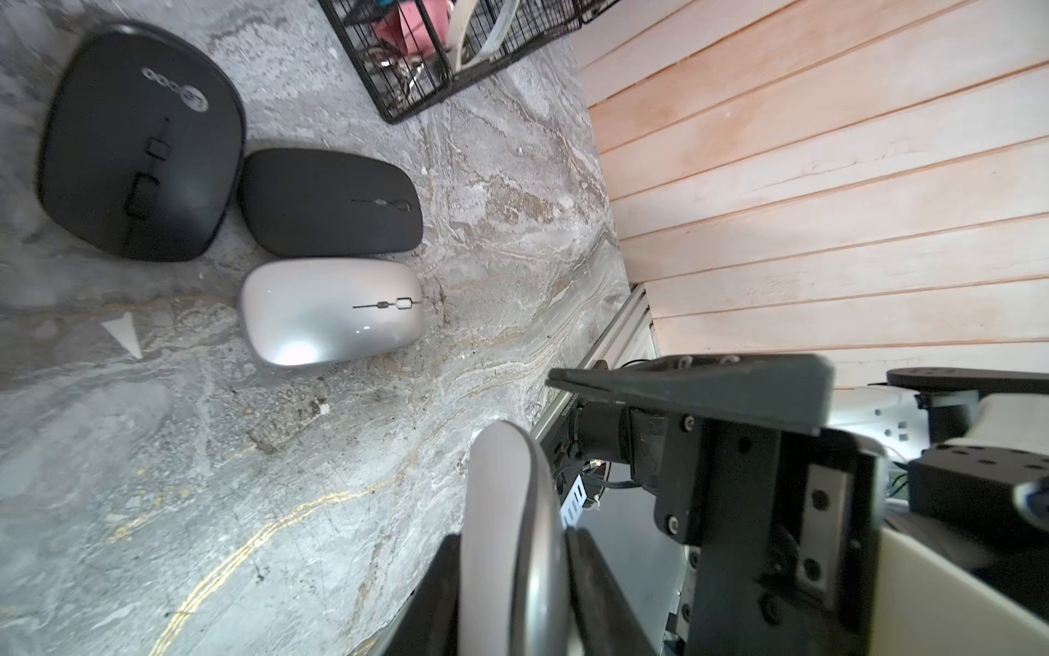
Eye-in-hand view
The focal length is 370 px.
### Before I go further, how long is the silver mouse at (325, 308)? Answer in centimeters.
10.3 cm

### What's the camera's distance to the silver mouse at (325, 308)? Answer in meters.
0.208 m

